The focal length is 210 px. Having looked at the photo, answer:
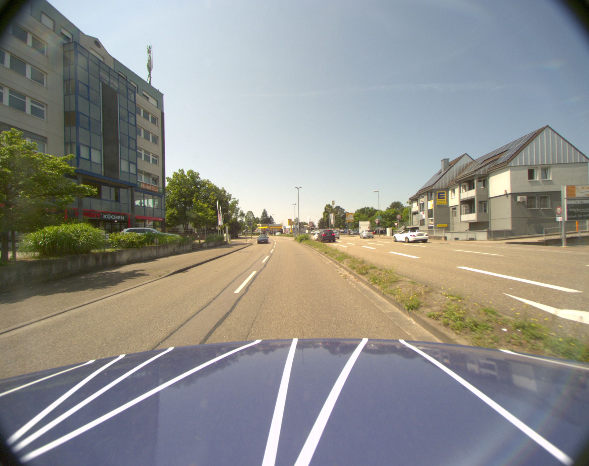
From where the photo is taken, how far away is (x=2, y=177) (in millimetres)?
6175

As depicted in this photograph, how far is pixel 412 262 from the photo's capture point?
30.5ft

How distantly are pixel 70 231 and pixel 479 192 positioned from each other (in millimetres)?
37783

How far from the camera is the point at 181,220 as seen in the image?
59.0 metres

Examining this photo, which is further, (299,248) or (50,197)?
(299,248)

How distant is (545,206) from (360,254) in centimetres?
3102

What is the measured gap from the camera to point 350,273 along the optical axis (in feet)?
24.2

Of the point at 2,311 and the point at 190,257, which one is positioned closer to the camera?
the point at 2,311

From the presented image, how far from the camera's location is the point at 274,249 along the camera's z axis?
20864mm

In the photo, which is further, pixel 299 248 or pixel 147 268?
pixel 299 248

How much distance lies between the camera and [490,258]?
9.59m

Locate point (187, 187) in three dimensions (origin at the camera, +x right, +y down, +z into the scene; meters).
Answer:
(-32.53, -14.27, 62.01)

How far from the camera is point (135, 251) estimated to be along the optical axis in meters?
12.4

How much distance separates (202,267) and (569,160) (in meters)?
37.9

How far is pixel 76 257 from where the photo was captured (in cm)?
953

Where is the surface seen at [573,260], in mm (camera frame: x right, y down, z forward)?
(11156, 996, 8308)

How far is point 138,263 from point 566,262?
20.4 meters

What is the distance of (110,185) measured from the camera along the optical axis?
2414cm

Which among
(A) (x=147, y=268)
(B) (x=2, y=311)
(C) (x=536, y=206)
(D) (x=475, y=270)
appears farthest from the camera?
(C) (x=536, y=206)

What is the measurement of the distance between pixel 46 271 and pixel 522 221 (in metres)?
38.0

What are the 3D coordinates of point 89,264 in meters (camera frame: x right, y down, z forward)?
(-9.49, 1.34, 9.50)

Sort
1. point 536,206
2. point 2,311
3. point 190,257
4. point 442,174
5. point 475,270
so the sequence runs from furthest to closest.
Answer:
point 442,174 > point 536,206 > point 190,257 > point 475,270 > point 2,311

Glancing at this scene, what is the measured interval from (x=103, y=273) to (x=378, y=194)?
46.5m
